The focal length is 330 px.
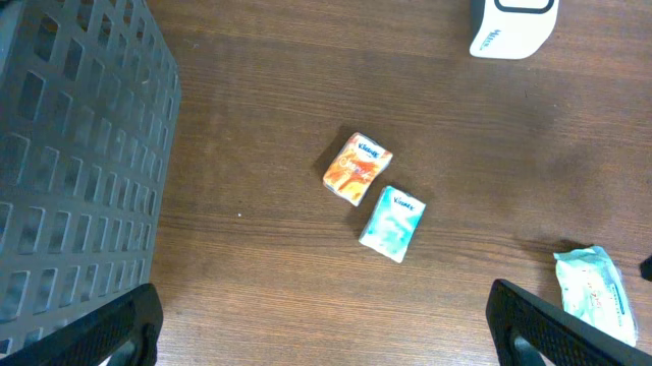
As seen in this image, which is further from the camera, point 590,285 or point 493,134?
point 493,134

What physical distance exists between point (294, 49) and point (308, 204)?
0.713 ft

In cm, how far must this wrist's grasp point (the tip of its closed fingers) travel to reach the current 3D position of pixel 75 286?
24.1

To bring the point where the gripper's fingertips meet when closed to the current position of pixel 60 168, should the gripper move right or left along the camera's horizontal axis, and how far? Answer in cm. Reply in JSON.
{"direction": "left", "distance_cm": 17.2}

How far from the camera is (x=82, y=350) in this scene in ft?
0.216

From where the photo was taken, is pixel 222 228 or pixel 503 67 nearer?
pixel 222 228

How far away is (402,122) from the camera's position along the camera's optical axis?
43.8 cm

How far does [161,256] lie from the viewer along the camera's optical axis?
0.395m

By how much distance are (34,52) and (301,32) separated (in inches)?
13.27

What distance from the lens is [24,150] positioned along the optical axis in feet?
0.596

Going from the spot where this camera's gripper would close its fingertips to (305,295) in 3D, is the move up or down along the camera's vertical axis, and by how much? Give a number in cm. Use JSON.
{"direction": "down", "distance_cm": 9.8}

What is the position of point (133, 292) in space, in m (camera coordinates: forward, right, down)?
(0.085, -0.050, 0.028)

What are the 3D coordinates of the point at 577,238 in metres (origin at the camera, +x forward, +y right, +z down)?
(0.412, 0.315, 0.068)

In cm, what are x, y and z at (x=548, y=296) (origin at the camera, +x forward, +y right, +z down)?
(39.7, 26.9, 13.6)

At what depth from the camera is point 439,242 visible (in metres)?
0.407

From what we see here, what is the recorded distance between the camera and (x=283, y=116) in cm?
43.5

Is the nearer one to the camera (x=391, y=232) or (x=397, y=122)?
(x=391, y=232)

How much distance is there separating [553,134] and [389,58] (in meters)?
0.243

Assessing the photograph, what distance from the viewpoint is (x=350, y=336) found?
38.3cm

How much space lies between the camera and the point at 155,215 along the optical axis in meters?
0.388

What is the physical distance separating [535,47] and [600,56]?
11.8 centimetres

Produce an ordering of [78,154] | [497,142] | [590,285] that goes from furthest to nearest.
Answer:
[497,142] > [590,285] > [78,154]

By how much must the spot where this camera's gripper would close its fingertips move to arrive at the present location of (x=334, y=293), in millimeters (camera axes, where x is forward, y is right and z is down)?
(297, 10, 96)

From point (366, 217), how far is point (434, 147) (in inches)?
5.08

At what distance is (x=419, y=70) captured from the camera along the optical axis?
1.488 ft

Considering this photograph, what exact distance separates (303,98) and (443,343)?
34.9 cm

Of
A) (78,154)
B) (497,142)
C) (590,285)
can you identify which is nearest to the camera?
(78,154)
